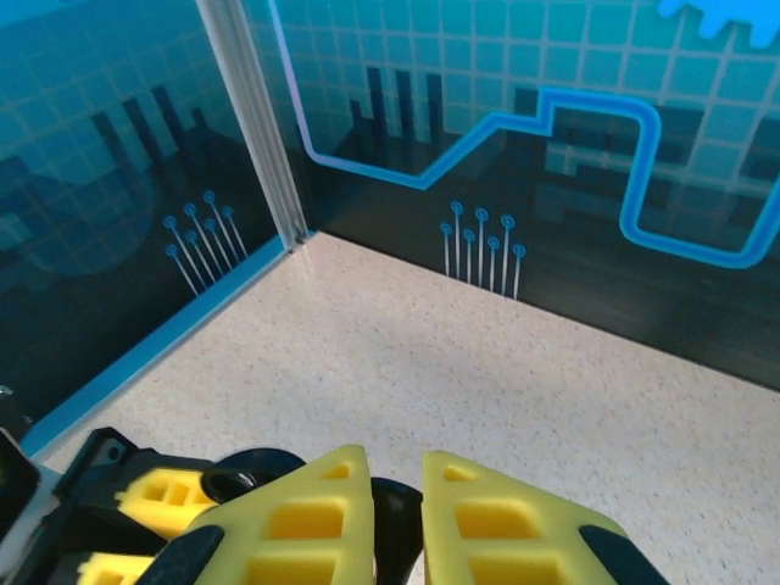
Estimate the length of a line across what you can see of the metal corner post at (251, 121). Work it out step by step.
Actual span ≈ 5.4 cm
Endpoints: (240, 125), (273, 114)
Span in pixels = √((273 - 240)² + (125 - 114)²) = 35 px
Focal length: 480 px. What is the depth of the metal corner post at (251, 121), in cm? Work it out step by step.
Depth = focal length · actual span / span in pixels = 480 · 5.4 / 35 = 74.1 cm
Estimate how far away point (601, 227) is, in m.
0.53
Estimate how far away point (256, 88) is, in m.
0.71
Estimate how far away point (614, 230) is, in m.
0.53
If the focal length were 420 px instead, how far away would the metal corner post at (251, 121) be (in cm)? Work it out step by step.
Depth = focal length · actual span / span in pixels = 420 · 5.4 / 35 = 64.8 cm
